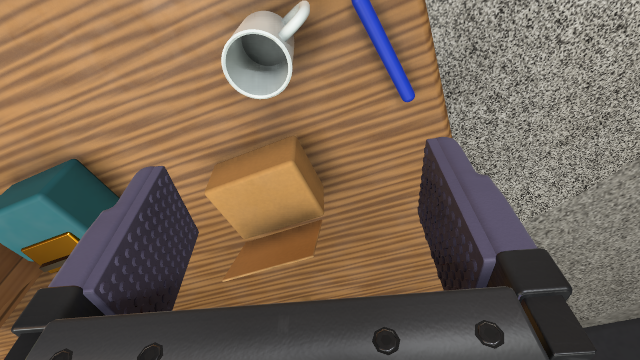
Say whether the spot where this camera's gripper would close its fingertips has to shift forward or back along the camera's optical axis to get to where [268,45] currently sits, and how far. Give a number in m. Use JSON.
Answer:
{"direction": "forward", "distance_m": 0.262}

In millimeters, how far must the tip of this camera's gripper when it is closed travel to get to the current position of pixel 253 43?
317

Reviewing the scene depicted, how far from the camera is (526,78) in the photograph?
130.3cm

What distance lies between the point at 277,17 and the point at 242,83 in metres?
0.084

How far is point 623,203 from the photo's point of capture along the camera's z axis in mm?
1745

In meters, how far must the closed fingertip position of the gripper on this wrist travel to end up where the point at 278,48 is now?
0.313

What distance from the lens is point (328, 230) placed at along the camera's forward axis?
61.1 centimetres

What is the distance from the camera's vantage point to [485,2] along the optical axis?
113.0 cm

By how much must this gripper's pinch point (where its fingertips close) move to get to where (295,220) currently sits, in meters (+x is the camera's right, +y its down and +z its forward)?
(-0.028, 0.056, 0.361)

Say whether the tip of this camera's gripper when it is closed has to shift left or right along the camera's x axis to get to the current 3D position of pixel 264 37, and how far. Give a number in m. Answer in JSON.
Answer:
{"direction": "left", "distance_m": 0.057}

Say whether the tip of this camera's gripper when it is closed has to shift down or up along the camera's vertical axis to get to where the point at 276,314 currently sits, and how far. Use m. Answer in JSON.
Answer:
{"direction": "down", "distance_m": 0.022}

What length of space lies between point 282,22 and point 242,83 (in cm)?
8.1

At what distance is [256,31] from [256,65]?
0.314 feet

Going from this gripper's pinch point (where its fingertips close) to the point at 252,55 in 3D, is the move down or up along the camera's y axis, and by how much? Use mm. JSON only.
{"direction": "up", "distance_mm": 155}

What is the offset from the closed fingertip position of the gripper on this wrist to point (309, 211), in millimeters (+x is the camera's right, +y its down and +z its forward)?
(-7, 42, 350)

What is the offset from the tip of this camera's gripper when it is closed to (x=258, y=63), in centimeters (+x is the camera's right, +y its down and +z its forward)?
(-6.8, -14.7, 27.6)

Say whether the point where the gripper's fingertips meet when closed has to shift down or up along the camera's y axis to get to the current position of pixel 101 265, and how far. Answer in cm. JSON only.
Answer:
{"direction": "down", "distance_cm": 1.9}

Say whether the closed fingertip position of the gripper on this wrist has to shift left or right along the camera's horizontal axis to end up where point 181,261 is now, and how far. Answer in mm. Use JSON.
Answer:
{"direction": "left", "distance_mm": 45}

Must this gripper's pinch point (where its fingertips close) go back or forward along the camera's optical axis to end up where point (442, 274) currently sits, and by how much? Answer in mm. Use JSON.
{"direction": "back", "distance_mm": 20}

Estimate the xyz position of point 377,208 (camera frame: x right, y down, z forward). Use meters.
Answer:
(0.100, 0.050, 0.576)
